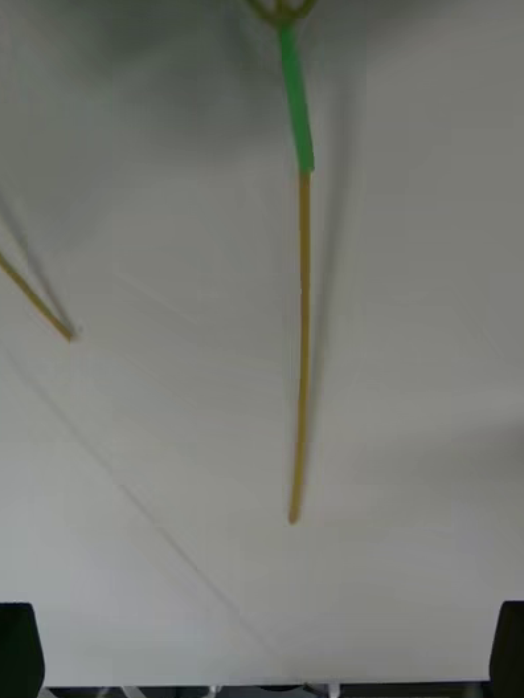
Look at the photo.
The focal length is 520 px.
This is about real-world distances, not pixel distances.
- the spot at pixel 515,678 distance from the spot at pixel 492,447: 8.9 centimeters
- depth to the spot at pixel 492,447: 16.9 centimeters
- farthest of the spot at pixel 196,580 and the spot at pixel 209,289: The spot at pixel 196,580
